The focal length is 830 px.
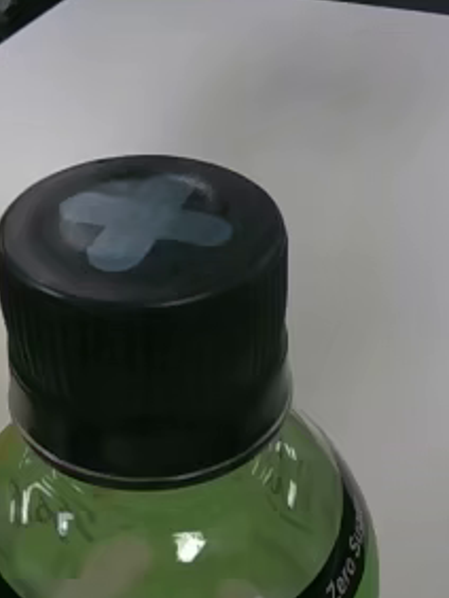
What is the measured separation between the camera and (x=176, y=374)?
79 millimetres

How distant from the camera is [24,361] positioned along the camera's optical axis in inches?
3.35

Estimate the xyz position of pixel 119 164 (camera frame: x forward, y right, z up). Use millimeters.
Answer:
(94, -11, 14)

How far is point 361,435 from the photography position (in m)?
0.35

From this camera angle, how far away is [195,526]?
0.09m

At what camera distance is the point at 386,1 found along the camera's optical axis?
3184mm

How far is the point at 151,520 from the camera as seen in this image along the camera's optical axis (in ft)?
0.29

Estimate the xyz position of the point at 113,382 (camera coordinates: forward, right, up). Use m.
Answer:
(0.080, -0.011, -0.008)

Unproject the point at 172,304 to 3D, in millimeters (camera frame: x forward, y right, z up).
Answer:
(76, -5, -1)

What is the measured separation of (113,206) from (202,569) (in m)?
0.04

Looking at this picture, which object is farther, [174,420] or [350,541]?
[350,541]

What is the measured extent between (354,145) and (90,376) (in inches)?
20.17

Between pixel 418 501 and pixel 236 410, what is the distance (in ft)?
0.84

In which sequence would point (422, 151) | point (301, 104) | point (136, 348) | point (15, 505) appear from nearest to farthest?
point (136, 348) < point (15, 505) < point (422, 151) < point (301, 104)

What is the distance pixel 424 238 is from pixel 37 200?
41.4cm

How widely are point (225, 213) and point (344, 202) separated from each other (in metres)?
0.43

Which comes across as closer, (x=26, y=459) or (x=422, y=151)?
(x=26, y=459)

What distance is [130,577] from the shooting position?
0.297 feet

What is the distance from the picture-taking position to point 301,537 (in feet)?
0.32

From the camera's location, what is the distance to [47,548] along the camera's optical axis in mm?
93

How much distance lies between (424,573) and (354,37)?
0.53 m

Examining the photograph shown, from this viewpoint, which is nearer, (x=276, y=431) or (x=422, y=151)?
(x=276, y=431)

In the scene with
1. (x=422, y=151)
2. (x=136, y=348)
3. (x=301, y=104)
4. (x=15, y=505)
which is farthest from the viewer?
(x=301, y=104)
